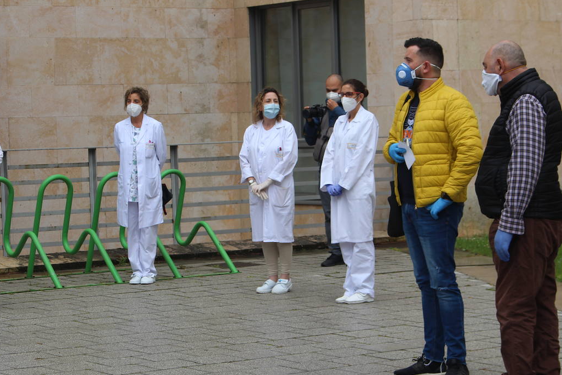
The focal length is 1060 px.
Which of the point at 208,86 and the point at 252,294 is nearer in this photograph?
the point at 252,294

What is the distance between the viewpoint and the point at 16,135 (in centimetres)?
1524

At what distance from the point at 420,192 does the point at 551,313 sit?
1.11 meters

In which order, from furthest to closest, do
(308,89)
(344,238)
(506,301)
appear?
(308,89) → (344,238) → (506,301)

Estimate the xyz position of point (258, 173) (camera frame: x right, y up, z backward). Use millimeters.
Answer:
(-222, 136, -10364)

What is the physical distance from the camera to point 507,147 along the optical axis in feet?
18.8

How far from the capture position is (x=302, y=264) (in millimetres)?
12270

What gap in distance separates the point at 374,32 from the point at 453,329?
331 inches

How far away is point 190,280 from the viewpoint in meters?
11.2

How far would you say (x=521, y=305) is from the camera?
18.6 feet

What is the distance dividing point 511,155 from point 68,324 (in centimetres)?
444

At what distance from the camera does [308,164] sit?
53.4 feet

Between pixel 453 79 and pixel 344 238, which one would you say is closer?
pixel 344 238

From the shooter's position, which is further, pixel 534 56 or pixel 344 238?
pixel 534 56

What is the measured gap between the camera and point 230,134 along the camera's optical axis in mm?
16816

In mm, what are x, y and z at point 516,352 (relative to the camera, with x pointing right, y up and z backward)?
(1262, -884, -5663)

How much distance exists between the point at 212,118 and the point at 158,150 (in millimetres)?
5787

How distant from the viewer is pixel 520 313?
18.6ft

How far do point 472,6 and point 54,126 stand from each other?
621cm

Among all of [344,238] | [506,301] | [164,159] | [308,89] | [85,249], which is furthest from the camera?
[308,89]

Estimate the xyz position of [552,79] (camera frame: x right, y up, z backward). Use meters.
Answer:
(3.68, 1.46, -14.37)

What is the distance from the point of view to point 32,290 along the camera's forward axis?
10683mm

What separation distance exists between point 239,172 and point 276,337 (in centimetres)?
631
